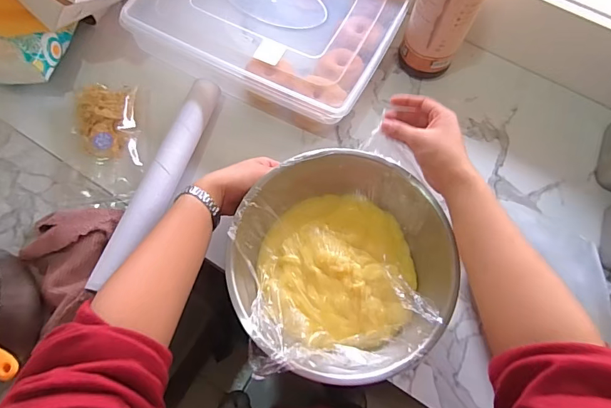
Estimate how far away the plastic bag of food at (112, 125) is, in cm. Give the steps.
Endpoints: (102, 85), (102, 162)
Physical size ≈ 11.0 cm
Size in the image = 162 − 85 = 77 px
Focal length ≈ 420 px
Distance from the camera = focal length × physical size ÷ size in the image = 420 × 11.0 ÷ 77 = 60.0 cm
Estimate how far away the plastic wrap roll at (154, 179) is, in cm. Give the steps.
Endpoints: (212, 82), (98, 290)
Physical size ≈ 30.8 cm
Size in the image = √((212 − 98)² + (290 − 82)²) = 237 px
Distance from the camera = focal length × physical size ÷ size in the image = 420 × 30.8 ÷ 237 = 54.6 cm
